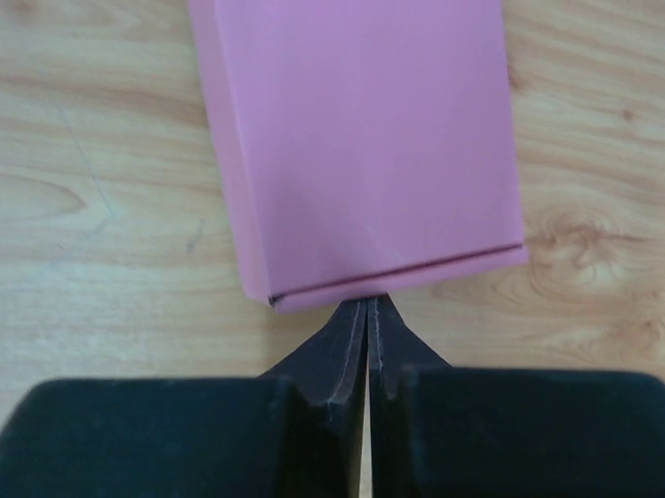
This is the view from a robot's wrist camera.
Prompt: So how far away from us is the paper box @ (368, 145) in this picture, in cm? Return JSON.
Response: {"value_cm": 11.9}

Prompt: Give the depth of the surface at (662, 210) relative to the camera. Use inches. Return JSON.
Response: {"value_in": 6.9}

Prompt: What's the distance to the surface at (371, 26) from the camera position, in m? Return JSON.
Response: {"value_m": 0.116}

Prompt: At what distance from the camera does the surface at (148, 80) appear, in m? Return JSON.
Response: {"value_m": 0.133}

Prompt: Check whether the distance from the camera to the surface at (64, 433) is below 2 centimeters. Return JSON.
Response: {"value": false}

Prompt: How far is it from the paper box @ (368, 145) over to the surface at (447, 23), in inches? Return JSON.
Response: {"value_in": 1.6}

